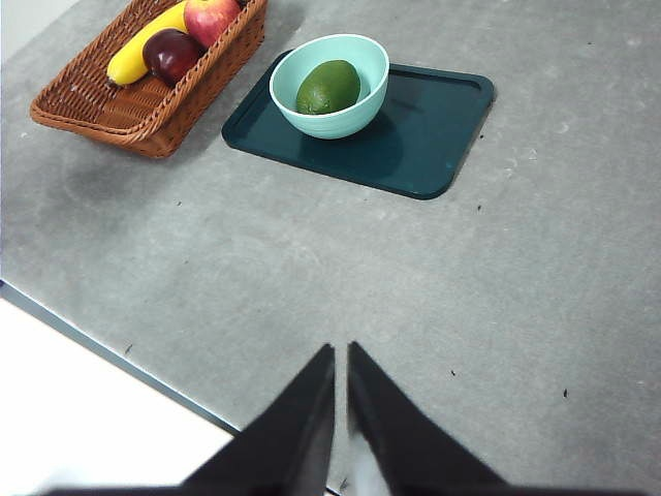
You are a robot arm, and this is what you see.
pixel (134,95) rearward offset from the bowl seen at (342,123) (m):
0.153
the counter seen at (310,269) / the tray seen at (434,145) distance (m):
0.173
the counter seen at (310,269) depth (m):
0.412
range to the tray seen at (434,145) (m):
0.454
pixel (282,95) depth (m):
0.461
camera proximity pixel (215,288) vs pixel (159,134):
pixel (215,288)
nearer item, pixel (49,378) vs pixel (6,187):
pixel (49,378)
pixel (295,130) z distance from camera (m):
0.508
